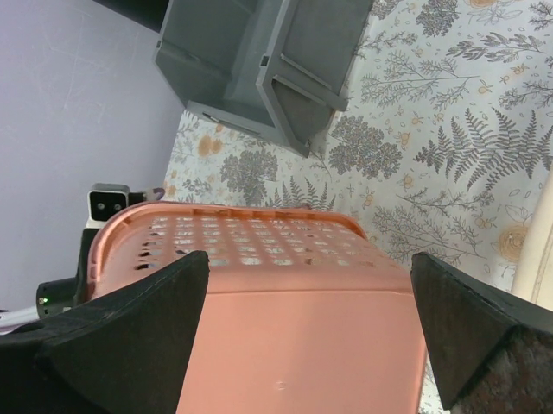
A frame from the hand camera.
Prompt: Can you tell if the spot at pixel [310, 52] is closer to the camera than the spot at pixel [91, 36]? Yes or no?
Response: yes

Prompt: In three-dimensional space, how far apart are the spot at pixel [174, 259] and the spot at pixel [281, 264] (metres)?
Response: 0.072m

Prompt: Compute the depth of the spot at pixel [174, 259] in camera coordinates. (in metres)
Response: 0.259m

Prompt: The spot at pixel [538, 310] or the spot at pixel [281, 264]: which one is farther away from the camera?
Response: the spot at pixel [281, 264]

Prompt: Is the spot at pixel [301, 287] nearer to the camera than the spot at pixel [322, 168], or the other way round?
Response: the spot at pixel [301, 287]

